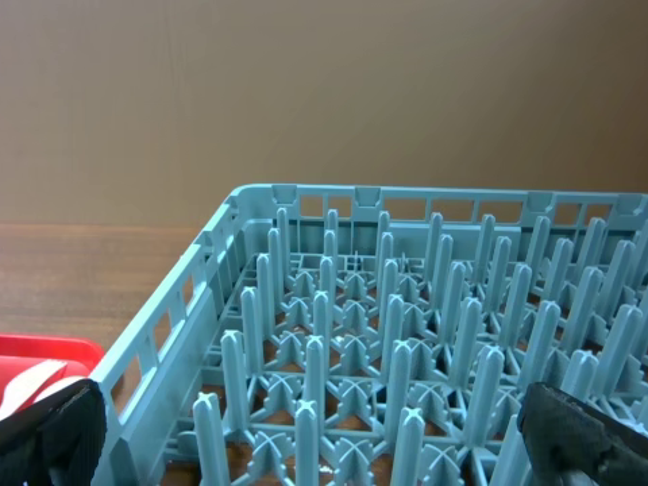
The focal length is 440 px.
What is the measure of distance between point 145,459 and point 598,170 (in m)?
0.624

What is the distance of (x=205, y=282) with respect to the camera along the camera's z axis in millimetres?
368

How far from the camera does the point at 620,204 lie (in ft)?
1.559

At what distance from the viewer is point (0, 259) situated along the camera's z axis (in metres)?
0.547

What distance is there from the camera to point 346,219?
1.622ft

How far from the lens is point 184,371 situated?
31.5cm

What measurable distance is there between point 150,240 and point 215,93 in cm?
21.8

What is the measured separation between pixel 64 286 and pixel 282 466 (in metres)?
0.355

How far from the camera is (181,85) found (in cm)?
56.2

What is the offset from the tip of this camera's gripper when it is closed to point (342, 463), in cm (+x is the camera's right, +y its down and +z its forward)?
(1.4, 10.2, 17.7)

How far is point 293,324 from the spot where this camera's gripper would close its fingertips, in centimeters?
32.9

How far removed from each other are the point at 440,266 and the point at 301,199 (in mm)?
176

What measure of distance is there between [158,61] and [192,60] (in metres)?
0.044

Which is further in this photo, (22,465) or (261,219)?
(261,219)

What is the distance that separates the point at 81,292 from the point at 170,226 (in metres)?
0.190

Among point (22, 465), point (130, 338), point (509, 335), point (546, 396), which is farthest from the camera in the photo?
point (509, 335)

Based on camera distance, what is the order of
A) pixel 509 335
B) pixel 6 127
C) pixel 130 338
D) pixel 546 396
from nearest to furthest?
pixel 546 396
pixel 130 338
pixel 509 335
pixel 6 127

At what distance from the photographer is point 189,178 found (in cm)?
61.4

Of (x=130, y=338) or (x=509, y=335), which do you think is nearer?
(x=130, y=338)

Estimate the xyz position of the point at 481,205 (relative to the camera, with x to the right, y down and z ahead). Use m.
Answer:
(0.184, -0.044, 0.517)

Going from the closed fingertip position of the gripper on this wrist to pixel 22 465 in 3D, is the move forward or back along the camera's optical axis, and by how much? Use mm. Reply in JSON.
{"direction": "back", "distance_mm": 27}

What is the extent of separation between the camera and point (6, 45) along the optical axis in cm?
54.7

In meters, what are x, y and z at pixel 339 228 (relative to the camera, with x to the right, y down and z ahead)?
(0.017, -0.016, 0.500)

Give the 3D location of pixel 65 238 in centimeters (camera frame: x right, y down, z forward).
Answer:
(-36.6, -0.7, 60.7)

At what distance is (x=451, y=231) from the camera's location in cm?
49.8

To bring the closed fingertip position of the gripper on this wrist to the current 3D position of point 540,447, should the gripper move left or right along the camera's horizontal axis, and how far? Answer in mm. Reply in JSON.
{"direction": "right", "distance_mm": 46}

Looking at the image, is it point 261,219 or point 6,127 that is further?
point 6,127
